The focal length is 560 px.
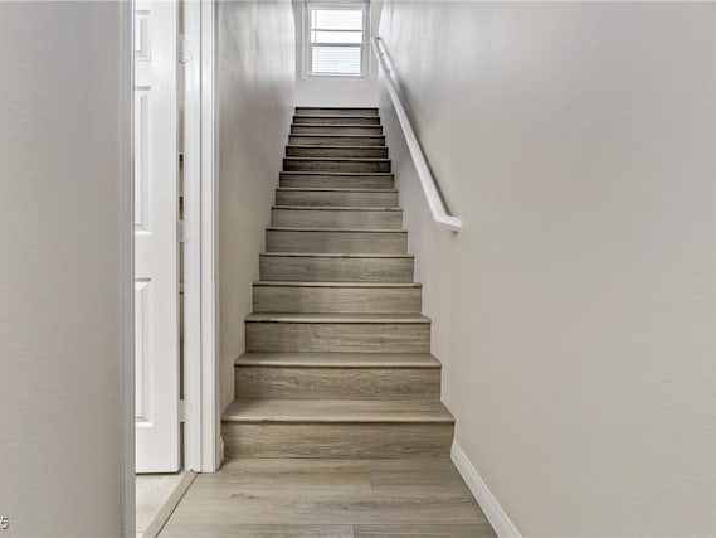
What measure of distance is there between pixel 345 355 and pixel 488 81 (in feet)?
4.49

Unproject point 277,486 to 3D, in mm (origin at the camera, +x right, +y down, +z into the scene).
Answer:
(-289, 780, 1990)

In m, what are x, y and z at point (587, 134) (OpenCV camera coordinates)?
(0.48, -0.28, 1.19)

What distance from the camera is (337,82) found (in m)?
6.83

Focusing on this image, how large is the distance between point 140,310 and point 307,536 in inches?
37.7

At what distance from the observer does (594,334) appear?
3.78ft

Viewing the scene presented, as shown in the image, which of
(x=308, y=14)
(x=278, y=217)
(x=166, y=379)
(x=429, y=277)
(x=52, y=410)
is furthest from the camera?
(x=308, y=14)

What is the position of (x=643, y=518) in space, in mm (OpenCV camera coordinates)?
(496, 433, 987)

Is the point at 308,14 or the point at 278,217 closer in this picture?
the point at 278,217

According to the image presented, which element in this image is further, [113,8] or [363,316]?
[363,316]

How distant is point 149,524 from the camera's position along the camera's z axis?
1.68m

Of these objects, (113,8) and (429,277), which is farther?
(429,277)

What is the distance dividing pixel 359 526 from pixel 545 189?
1145 mm

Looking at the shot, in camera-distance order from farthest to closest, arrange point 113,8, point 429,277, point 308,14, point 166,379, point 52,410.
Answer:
1. point 308,14
2. point 429,277
3. point 166,379
4. point 113,8
5. point 52,410

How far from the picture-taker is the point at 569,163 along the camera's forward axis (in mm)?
1277

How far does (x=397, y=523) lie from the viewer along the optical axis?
176 centimetres

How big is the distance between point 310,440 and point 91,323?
1.33 meters

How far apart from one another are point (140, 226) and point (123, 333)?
2.72ft

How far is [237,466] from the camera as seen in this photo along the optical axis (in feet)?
7.05

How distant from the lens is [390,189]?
3967mm

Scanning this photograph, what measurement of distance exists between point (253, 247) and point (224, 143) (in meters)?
0.83

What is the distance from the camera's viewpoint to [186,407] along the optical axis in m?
2.07

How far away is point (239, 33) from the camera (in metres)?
2.57
